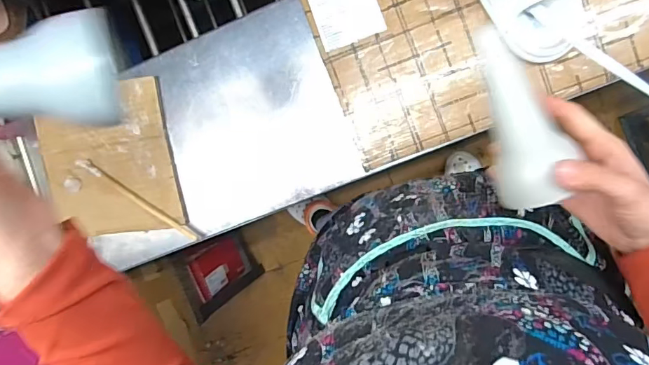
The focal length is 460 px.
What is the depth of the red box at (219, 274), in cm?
120.5
